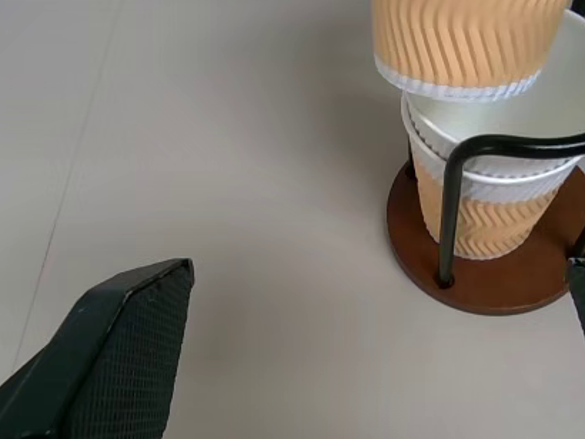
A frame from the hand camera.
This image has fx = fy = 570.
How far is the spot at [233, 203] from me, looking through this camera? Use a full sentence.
From the viewpoint of this photo, the spot at [233, 203] is 316 millimetres away.
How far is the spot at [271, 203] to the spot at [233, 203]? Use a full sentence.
distance from the spot at [271, 203] to the spot at [233, 203] is roughly 22 millimetres
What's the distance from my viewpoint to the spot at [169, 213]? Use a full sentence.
The camera is separated from the spot at [169, 213] by 322 millimetres.
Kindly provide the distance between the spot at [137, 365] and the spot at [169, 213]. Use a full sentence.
A straight line from the spot at [137, 365] to the spot at [169, 213] would be 250 millimetres long.
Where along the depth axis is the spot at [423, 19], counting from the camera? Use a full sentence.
The spot at [423, 19] has a depth from the camera of 156 millimetres.
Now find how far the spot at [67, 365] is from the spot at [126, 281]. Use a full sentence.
The distance of the spot at [126, 281] from the spot at [67, 365] is about 22 millimetres.
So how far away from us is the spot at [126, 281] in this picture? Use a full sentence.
In camera coordinates, the spot at [126, 281] has a depth of 86 millimetres.
